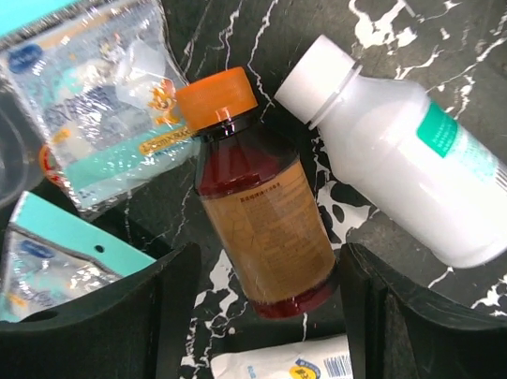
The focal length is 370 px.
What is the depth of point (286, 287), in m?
0.14
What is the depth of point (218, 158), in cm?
13.5
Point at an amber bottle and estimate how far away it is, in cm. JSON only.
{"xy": [261, 225], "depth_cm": 13.7}
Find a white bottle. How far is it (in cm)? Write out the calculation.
Pixel: (415, 169)
Edge pixels: (368, 199), (440, 109)
Apparent span = sqrt((440 - 368)**2 + (199 - 109)**2) = 115 px
Real span ~ 4.1 cm
Distance = focal length * real span / apparent span = 370 * 4.1 / 115 = 13.2 cm
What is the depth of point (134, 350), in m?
0.08
